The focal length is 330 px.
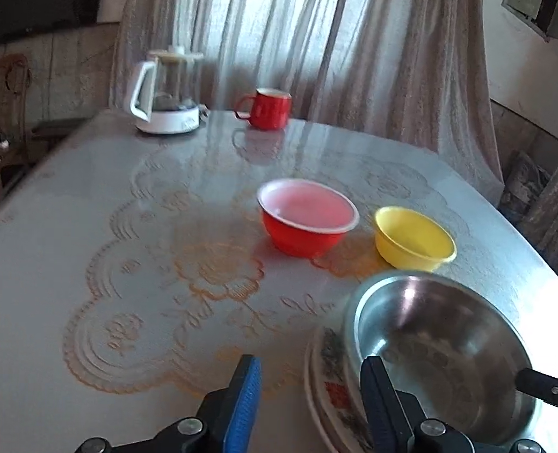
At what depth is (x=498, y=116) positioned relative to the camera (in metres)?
2.10

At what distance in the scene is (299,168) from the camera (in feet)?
1.84

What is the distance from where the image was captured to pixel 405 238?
1.366 feet

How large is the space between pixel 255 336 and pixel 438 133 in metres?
1.80

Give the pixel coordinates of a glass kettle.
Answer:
(166, 90)

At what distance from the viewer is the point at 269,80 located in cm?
172.2

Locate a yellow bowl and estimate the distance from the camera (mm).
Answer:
(414, 239), 414 mm

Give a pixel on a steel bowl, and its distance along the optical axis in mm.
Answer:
(440, 348), 226 mm

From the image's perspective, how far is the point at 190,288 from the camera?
0.29 metres

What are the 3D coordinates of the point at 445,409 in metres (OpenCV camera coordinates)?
(0.126, 0.137, 0.199)

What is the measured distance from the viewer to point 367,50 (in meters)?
1.63

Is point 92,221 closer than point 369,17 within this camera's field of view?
Yes

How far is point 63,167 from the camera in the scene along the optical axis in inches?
17.48

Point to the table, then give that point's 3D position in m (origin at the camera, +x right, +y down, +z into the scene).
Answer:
[42, 251], at (-0.253, 0.015, 0.286)

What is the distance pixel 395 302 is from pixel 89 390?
0.23 m

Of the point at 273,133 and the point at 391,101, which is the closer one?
the point at 273,133

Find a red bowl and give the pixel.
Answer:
(307, 217)

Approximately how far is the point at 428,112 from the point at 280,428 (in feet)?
6.16

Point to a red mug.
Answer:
[265,109]

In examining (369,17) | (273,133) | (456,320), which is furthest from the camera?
(369,17)

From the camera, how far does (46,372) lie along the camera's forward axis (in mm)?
182

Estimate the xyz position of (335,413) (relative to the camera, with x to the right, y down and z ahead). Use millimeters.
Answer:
(32, 108, 168)

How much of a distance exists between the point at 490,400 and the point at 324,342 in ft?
0.47
